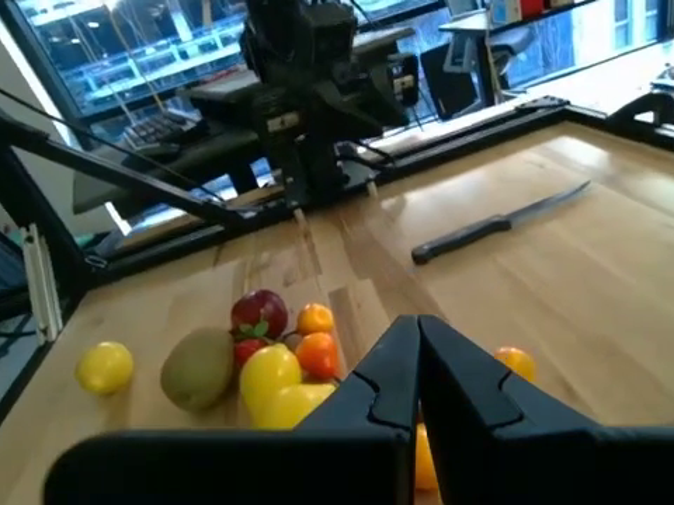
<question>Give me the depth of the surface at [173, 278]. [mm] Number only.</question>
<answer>598</answer>
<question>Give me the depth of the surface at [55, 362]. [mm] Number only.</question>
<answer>505</answer>
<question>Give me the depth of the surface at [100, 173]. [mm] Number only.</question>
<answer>593</answer>
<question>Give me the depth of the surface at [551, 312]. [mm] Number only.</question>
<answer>327</answer>
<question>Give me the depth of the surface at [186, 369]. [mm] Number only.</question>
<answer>348</answer>
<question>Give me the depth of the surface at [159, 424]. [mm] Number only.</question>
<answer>366</answer>
